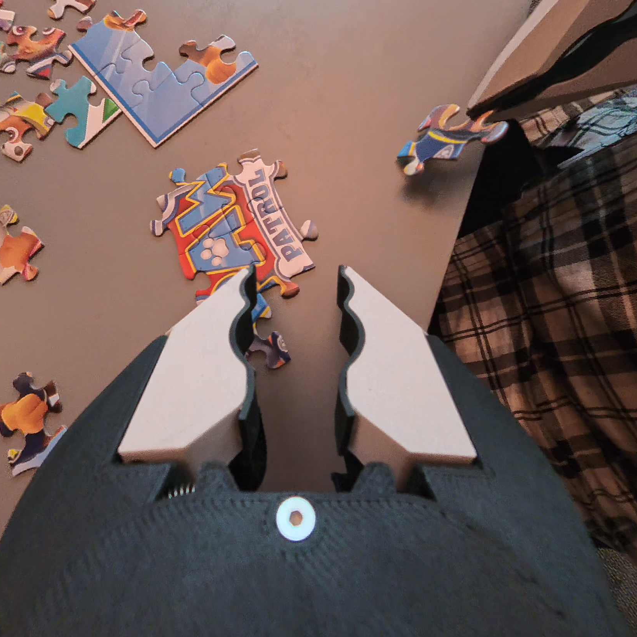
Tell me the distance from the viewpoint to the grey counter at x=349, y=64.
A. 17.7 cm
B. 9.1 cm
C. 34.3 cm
A
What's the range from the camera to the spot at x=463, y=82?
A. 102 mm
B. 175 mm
B
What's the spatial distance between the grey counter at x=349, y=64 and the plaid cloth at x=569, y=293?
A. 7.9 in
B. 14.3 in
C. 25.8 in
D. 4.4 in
A
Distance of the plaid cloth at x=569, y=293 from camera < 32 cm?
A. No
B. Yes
B
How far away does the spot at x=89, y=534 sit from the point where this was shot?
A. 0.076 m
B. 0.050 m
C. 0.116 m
B
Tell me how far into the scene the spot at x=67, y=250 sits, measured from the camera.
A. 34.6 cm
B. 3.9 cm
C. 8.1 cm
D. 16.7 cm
D
